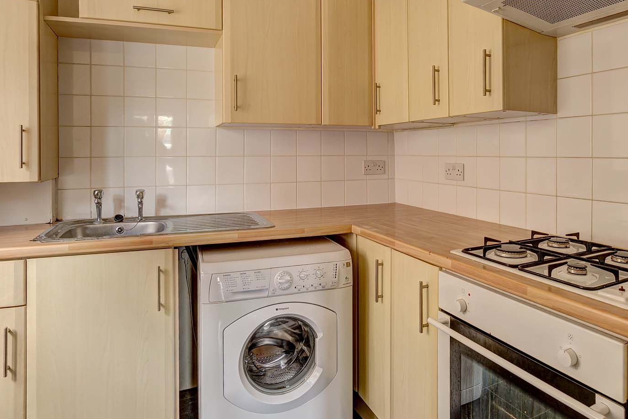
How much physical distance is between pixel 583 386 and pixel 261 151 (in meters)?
1.92

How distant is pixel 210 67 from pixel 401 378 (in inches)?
70.1

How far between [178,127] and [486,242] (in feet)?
5.37

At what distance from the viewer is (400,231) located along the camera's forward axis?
1.76 meters

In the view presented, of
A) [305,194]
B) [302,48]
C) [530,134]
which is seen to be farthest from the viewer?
[305,194]

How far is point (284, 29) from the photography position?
2118 millimetres

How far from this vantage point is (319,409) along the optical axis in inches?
70.6

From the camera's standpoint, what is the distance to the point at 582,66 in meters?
1.51

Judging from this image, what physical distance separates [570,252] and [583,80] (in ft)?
2.10

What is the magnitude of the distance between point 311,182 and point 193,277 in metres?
0.82

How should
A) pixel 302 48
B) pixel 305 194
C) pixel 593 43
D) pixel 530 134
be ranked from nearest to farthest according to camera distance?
pixel 593 43, pixel 530 134, pixel 302 48, pixel 305 194

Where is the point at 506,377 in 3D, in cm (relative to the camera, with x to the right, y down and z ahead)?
(51, 45, 113)

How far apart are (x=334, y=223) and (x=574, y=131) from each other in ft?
3.34

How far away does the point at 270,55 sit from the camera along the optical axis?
2.10 meters

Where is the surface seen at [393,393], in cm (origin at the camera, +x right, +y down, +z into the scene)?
(32, 73, 171)

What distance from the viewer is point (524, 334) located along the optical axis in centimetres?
104

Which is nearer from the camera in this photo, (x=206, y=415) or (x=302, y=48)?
(x=206, y=415)

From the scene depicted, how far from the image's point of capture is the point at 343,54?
2228 millimetres

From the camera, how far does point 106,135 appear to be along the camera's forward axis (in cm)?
221

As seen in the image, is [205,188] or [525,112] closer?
[525,112]

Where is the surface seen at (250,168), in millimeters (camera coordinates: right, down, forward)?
(-343, -220, 2444)

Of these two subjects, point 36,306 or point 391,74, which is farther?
point 391,74

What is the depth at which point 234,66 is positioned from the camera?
2.05 metres
